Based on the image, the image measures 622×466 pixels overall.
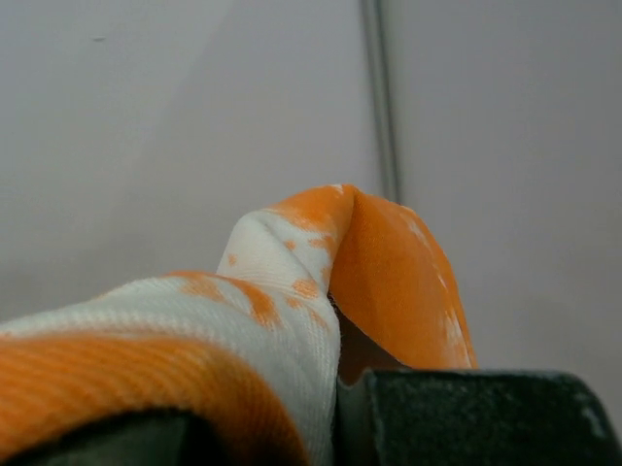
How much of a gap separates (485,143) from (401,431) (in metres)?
0.48

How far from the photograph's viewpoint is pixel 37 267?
23.47 inches

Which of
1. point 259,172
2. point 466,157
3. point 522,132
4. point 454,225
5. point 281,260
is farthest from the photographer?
point 259,172

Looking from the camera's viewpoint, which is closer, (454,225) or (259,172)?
(454,225)

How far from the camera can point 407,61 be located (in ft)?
1.77

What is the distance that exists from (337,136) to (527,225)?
1.114 feet

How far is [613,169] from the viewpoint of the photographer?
0.33 meters

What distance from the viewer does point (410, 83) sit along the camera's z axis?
548 mm

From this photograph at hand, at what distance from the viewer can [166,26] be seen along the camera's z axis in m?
0.52

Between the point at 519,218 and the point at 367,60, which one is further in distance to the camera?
the point at 367,60

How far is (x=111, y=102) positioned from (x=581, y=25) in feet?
1.84

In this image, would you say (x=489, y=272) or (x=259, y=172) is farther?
(x=259, y=172)

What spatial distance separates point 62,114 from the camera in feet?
1.73

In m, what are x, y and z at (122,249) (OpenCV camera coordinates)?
(-0.309, 0.021, 0.623)

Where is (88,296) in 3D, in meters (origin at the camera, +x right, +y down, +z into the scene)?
(-0.374, 0.102, 0.636)

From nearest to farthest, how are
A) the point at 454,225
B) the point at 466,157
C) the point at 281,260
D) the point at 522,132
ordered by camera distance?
the point at 281,260, the point at 522,132, the point at 466,157, the point at 454,225

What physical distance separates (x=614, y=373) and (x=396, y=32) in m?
0.50

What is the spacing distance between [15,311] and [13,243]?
0.12m

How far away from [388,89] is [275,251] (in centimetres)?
58.6

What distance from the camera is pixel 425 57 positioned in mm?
499

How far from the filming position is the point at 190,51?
1.781ft

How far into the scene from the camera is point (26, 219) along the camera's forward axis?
0.57m

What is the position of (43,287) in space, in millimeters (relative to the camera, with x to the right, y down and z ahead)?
(-433, 84, 609)
